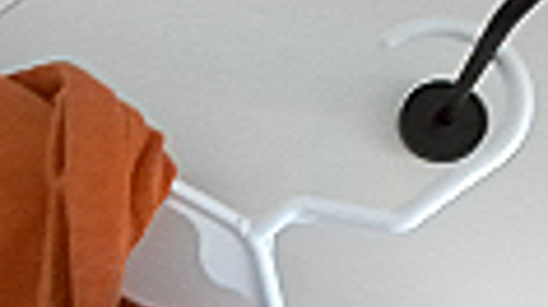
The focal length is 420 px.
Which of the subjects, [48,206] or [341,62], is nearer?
[48,206]

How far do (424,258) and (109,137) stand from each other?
0.176m

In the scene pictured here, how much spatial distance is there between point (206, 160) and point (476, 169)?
0.162m

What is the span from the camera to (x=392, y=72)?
265 mm

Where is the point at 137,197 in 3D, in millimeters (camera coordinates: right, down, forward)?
(-51, 17, 156)

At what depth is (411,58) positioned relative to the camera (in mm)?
266

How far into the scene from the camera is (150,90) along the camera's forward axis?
28.3 centimetres

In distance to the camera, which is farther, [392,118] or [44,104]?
[392,118]

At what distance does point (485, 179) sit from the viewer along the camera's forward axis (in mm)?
238

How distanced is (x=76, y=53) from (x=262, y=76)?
0.443ft

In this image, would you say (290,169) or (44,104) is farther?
(290,169)

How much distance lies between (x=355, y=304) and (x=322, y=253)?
33mm

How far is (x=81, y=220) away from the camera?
0.138 meters

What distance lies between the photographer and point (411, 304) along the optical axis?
224mm

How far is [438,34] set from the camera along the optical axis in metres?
0.269

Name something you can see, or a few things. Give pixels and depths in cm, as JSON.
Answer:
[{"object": "black wall hook", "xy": [443, 123], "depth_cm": 24.1}, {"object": "orange collar", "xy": [67, 183], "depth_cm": 14.1}]

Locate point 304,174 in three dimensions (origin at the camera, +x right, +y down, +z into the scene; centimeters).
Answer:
(1.8, 1.3, 25.3)

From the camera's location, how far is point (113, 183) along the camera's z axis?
148mm
